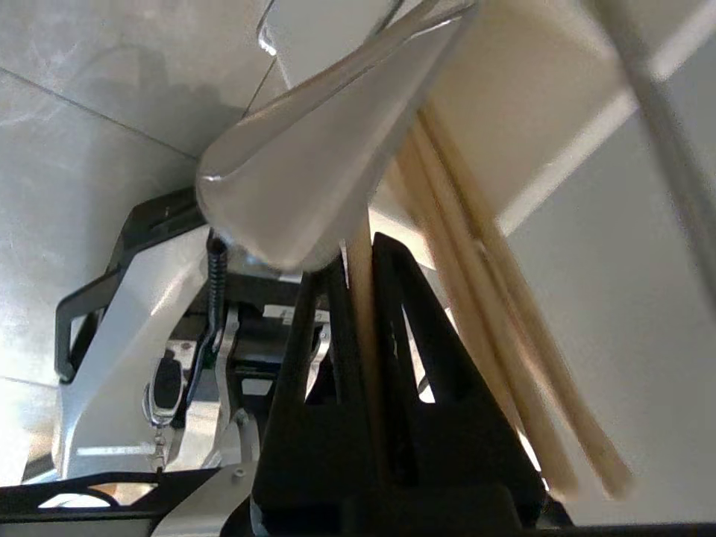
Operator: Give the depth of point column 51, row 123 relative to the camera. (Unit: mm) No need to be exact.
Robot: Around 649 mm
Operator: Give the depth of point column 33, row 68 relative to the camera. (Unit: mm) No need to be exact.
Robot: Around 604 mm
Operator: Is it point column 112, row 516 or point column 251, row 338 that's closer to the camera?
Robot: Point column 112, row 516
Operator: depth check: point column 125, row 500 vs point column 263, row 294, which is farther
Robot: Point column 263, row 294
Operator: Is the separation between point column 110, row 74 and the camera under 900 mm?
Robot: Yep
